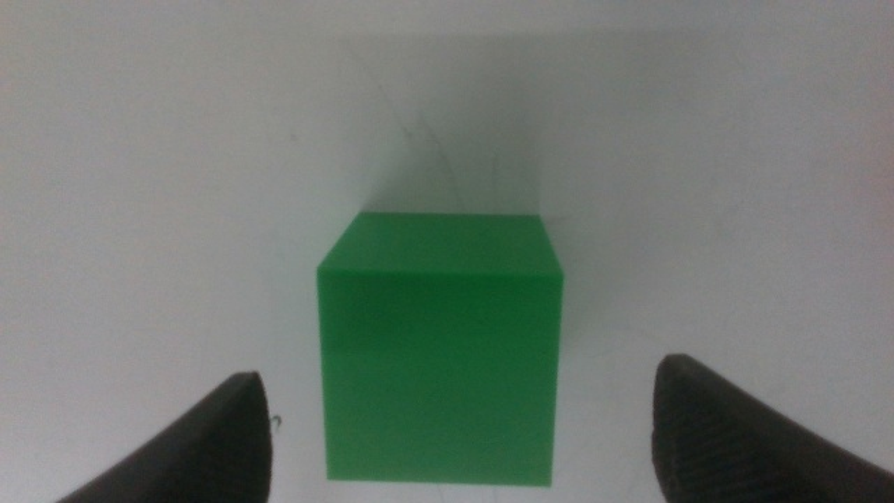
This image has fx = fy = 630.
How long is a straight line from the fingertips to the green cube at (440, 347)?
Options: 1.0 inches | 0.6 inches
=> 0.6 inches
